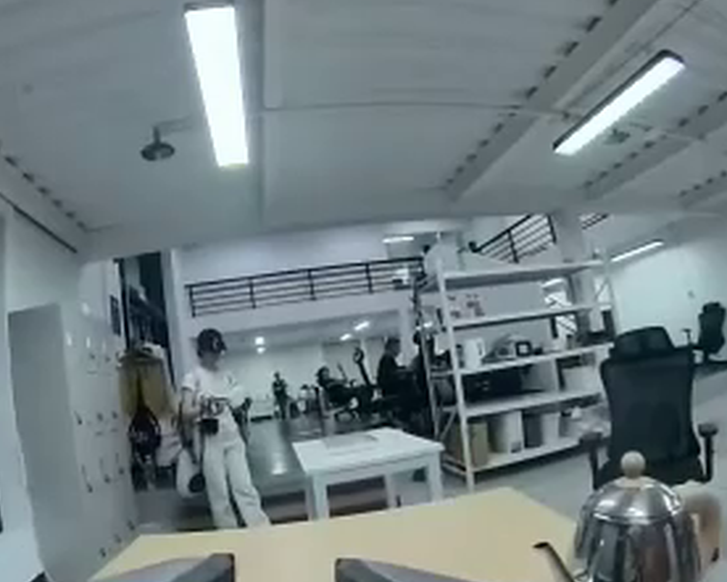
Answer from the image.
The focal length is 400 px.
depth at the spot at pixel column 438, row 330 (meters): 3.77
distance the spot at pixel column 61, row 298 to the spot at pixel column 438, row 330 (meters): 3.41
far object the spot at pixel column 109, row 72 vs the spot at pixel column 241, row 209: spot at pixel column 241, row 209
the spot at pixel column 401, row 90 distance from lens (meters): 2.58
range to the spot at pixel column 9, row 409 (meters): 1.78
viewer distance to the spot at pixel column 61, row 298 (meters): 2.76
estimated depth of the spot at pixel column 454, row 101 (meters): 2.77
